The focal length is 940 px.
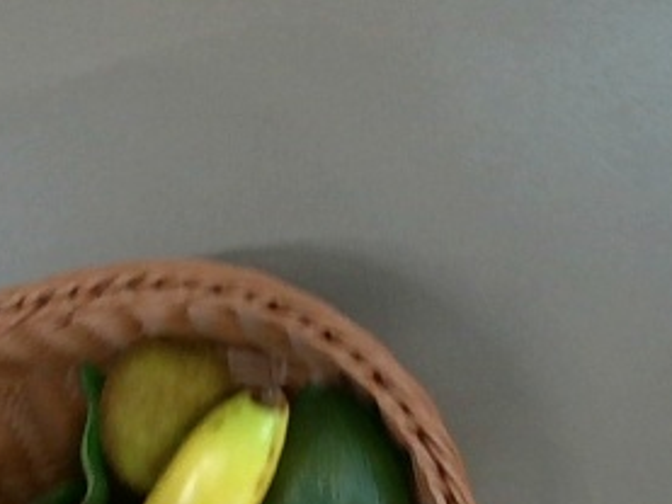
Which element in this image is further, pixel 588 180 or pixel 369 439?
pixel 588 180

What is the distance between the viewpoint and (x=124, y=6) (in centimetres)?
42.4

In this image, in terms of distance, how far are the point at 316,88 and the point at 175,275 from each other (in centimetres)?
11.1

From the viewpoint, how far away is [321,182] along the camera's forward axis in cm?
42.0

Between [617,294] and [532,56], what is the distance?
0.108 metres

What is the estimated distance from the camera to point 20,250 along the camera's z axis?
437 millimetres

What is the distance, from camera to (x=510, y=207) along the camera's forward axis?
0.412 m

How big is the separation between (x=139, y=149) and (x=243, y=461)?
16.4cm

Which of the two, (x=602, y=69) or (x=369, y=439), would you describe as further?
(x=602, y=69)

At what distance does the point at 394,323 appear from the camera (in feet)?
1.381

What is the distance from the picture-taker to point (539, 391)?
41.6 cm

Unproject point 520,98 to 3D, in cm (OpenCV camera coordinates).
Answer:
(7.8, -6.5, 40.9)

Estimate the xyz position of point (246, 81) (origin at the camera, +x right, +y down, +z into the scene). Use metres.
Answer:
(-0.040, -0.075, 0.421)

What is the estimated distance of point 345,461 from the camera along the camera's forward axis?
356mm

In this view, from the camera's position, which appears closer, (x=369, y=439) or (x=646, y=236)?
(x=369, y=439)

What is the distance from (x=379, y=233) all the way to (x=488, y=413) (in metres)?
0.094

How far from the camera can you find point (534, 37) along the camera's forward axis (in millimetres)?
406

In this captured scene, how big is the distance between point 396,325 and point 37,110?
0.631 feet

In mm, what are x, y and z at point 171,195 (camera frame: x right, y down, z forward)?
(-75, -26, 428)

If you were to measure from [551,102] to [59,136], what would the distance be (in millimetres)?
220

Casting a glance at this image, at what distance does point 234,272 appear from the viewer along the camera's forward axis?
1.184ft
